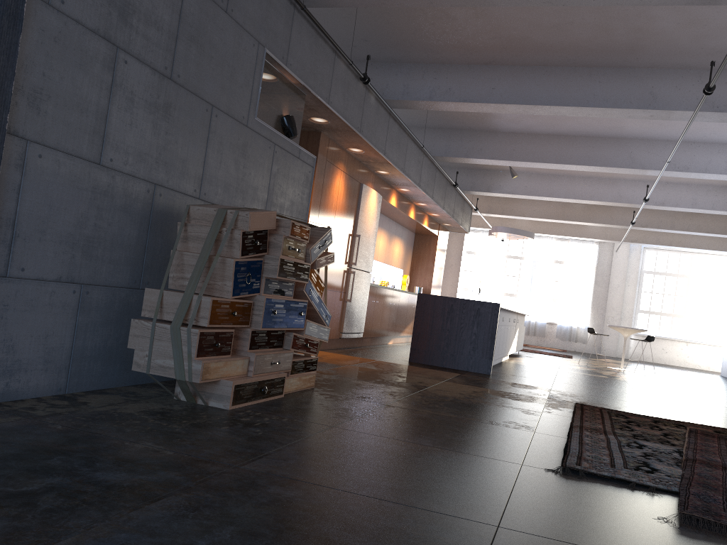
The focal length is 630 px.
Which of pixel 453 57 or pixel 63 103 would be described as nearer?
pixel 63 103

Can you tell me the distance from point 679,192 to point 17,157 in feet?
40.6

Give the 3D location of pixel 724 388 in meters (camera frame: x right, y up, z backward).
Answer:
(6.50, -1.99, -12.22)

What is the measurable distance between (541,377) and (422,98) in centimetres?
426

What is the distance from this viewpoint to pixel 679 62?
7.26m

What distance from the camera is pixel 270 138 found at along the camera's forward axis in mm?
5476

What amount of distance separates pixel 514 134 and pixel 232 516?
32.0 feet

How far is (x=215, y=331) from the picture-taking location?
12.4 ft

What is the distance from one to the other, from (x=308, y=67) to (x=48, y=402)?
3.94 meters

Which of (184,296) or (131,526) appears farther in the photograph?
(184,296)

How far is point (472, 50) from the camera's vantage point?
7.70 meters

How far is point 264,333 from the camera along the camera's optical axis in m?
4.34

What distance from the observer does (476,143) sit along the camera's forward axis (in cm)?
1100

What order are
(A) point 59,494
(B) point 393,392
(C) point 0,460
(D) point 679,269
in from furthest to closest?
1. (D) point 679,269
2. (B) point 393,392
3. (C) point 0,460
4. (A) point 59,494

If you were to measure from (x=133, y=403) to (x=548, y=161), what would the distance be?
8.62 metres

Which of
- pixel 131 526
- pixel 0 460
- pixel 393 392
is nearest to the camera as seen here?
pixel 131 526

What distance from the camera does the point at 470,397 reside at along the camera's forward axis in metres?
5.80

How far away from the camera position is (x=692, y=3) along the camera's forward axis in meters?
5.02

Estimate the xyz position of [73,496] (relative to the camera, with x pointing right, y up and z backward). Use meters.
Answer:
(-1.03, -0.69, -2.05)

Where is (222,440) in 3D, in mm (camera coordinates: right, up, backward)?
(-808, -744, -3032)

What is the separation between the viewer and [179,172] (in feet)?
14.2

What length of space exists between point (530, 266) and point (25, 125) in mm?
19798

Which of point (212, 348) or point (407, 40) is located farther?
point (407, 40)
